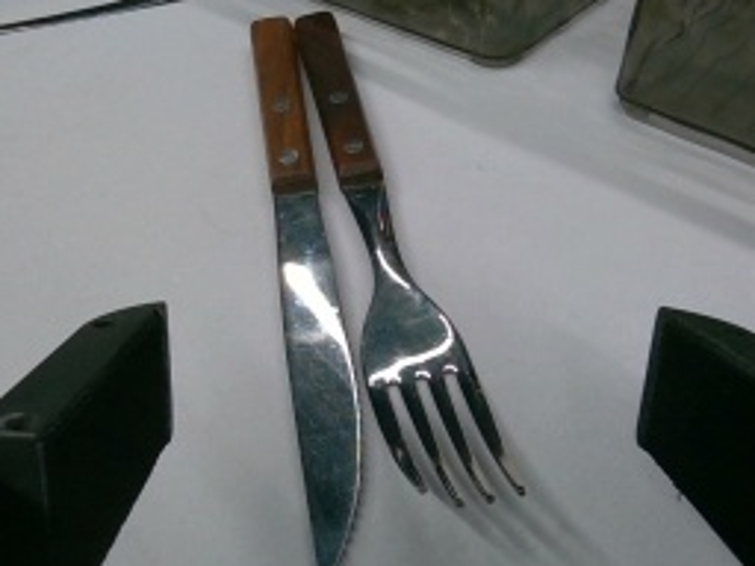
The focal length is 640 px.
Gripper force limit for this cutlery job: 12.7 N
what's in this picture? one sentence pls A knife and a fork with brown wooden handles lie side by side on a white surface, between two black gripper fingers.
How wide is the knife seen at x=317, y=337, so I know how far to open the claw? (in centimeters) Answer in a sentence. The estimated width of the knife seen at x=317, y=337 is 1.4 cm.
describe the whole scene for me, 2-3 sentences A serrated knife and a four-tined fork, both with riveted wooden handles, rest on a plain white surface with their handle ends close together. Black gripper fingers show at the left and right edges. Parts of two dark, translucent-looking objects are visible at the top right.
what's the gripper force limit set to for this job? 12.7 N
